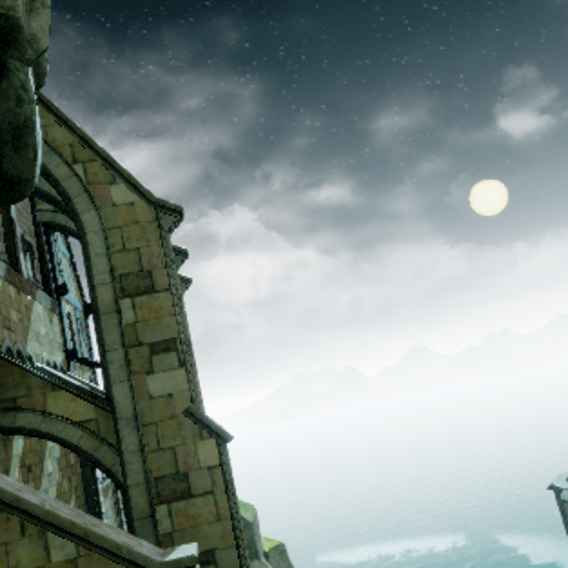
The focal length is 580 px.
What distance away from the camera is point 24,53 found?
31.6 ft

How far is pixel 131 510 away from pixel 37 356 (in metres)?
7.37

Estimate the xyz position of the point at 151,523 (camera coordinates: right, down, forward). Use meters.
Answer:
(-3.33, 5.93, 14.10)

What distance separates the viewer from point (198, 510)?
14372 millimetres

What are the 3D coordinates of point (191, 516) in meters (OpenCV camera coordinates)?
(-2.37, 5.82, 14.32)

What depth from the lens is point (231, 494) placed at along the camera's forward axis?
14.6m

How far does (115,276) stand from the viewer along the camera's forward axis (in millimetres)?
15318

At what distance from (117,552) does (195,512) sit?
4582 millimetres

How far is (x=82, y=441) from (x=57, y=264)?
12.2m

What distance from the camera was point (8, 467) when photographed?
14.3m

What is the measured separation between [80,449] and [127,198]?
22.2ft

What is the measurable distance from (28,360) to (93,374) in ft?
33.7

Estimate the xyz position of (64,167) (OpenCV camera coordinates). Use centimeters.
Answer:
(-614, -320, 1575)

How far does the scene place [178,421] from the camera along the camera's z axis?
14768mm

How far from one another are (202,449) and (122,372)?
2841 mm

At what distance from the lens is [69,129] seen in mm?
16064

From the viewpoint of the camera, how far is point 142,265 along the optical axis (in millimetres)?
15521

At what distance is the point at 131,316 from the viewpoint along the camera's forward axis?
598 inches
